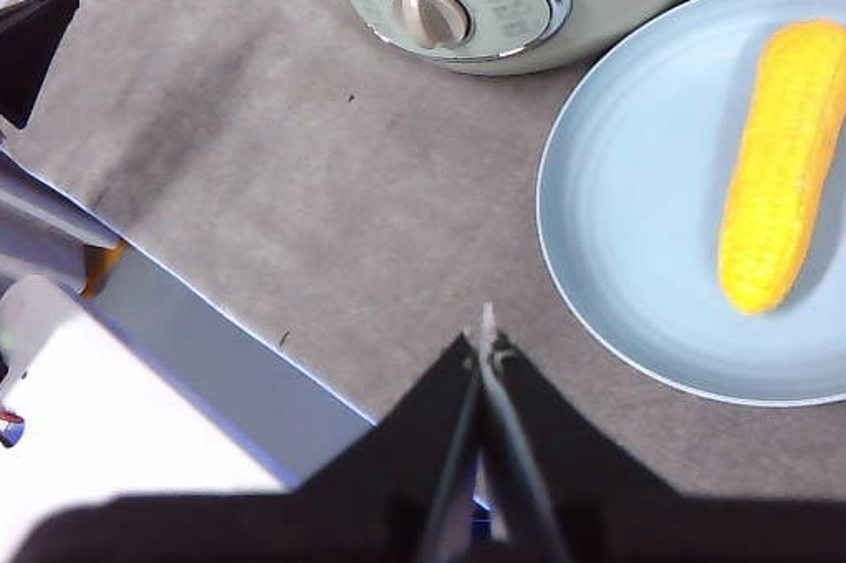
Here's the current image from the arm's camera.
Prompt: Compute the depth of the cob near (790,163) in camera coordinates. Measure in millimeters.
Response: about 299 millimeters

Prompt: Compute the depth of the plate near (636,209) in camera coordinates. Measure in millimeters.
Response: about 358 millimeters

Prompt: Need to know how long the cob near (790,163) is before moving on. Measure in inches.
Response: about 5.1 inches

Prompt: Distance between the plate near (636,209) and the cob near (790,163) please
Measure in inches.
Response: about 3.1 inches

